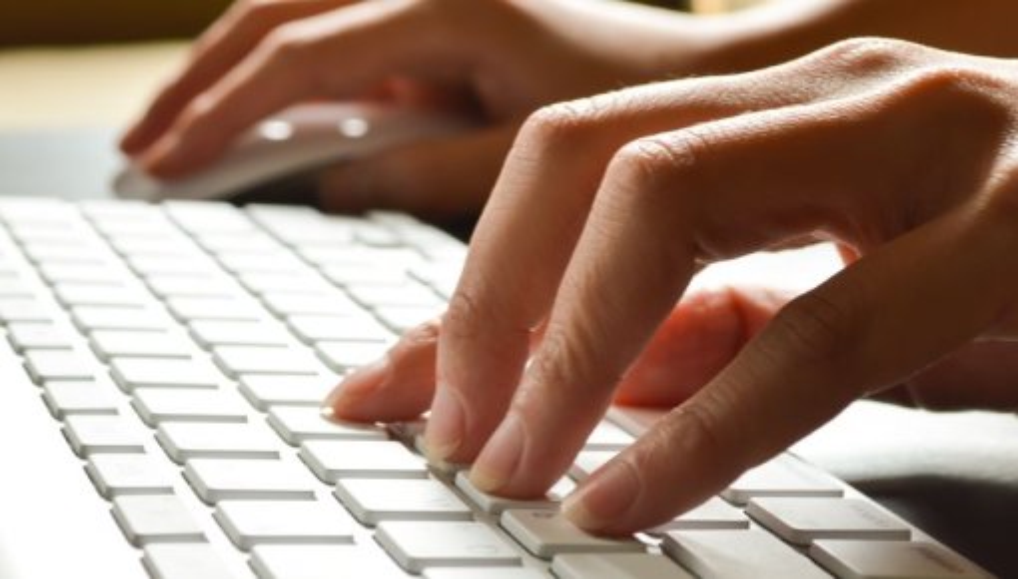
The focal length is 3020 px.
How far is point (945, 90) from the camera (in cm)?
56.9
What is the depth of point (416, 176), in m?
0.87
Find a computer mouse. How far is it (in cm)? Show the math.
Position in the image: (292, 148)
Opposite edges: (116, 192), (468, 120)
Apparent size = √((468 - 116)² + (192 - 120)²) = 359 px
Real size ≈ 10.5 cm
Depth = focal length · real size / apparent size = 3020 · 10.5 / 359 = 88.3 cm
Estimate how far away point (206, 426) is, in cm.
56.9
